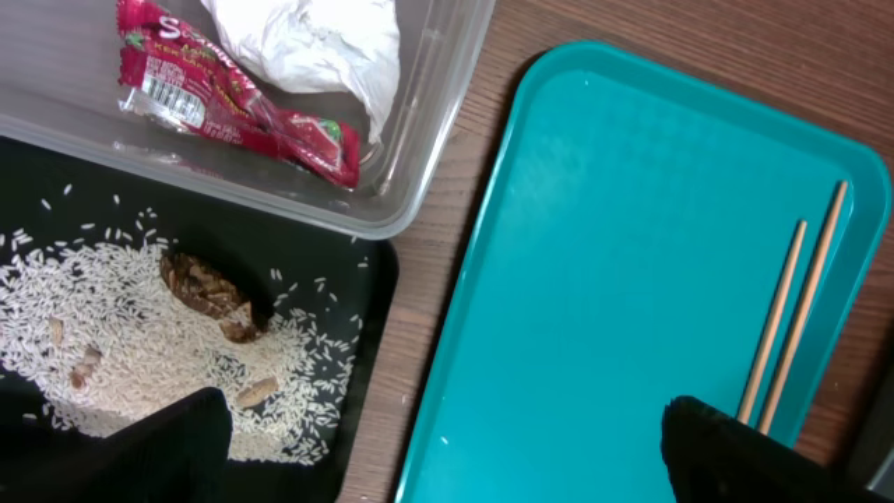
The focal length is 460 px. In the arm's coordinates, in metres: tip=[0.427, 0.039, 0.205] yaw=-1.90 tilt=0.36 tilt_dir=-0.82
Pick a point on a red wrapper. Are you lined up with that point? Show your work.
Red wrapper: pixel (239, 113)
Where the gripper would land: (392, 260)
Gap right in the picture ≈ -0.079 m
Gap up in the picture ≈ 0.084 m
Picture right, in the arm's axes = (cos(yaw), sin(yaw)) = (cos(-1.90), sin(-1.90)) = (-0.323, -0.946)
Picture up, in the arm's axes = (-sin(yaw), cos(yaw)) = (0.946, -0.323)
Move = gap right · picture right + gap up · picture up = -0.079 · (-0.323, -0.946) + 0.084 · (0.946, -0.323) = (0.105, 0.048) m
Target = tip + move = (0.427, 0.039) + (0.105, 0.048) = (0.532, 0.087) m
Distance to move = √(0.105² + 0.048²) = 0.115 m
Lined up (within 0.02 m)? 0.115 ≥ 0.02, so no
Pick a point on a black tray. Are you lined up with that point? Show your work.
Black tray: pixel (366, 285)
Where the gripper would land: (392, 260)
Gap right in the picture ≈ -0.017 m
Gap up in the picture ≈ -0.016 m
Picture right, in the arm's axes = (cos(yaw), sin(yaw)) = (cos(-1.90), sin(-1.90)) = (-0.323, -0.946)
Picture up, in the arm's axes = (-sin(yaw), cos(yaw)) = (0.946, -0.323)
Move = gap right · picture right + gap up · picture up = -0.017 · (-0.323, -0.946) + (-0.016) · (0.946, -0.323) = (-0.010, 0.021) m
Target = tip + move = (0.427, 0.039) + (-0.010, 0.021) = (0.417, 0.060) m
Distance to move = √((-0.010)² + 0.021²) = 0.023 m
Lined up (within 0.02 m)? 0.023 ≥ 0.02, so no
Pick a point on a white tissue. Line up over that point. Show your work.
White tissue: pixel (321, 41)
Where the gripper would land: (392, 260)
Gap right in the picture ≈ -0.038 m
Gap up in the picture ≈ 0.124 m
Picture right, in the arm's axes = (cos(yaw), sin(yaw)) = (cos(-1.90), sin(-1.90)) = (-0.323, -0.946)
Picture up, in the arm's axes = (-sin(yaw), cos(yaw)) = (0.946, -0.323)
Move = gap right · picture right + gap up · picture up = -0.038 · (-0.323, -0.946) + 0.124 · (0.946, -0.323) = (0.130, -0.004) m
Target = tip + move = (0.427, 0.039) + (0.130, -0.004) = (0.557, 0.035) m
Distance to move = √(0.130² + (-0.004)²) = 0.130 m
Lined up to begin with (within 0.02 m)? 0.130 ≥ 0.02, so no
